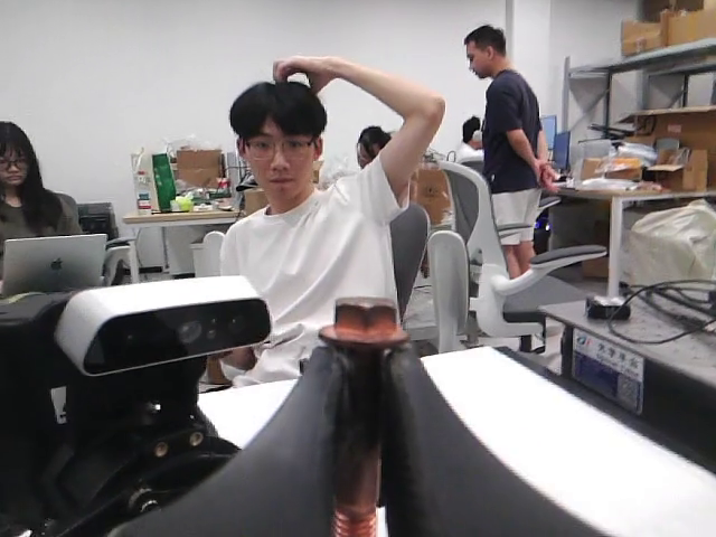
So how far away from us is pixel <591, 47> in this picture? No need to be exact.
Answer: The camera is 4.66m from pixel <591, 47>.
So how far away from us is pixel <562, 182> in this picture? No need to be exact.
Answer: The camera is 3.51m from pixel <562, 182>.
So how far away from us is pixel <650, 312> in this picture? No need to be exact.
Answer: The camera is 0.71m from pixel <650, 312>.
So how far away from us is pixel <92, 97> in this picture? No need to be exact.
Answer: The camera is 3.38m from pixel <92, 97>.
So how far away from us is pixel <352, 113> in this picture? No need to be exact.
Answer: The camera is 3.88m from pixel <352, 113>.
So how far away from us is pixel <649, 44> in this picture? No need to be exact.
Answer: The camera is 4.07m from pixel <649, 44>.
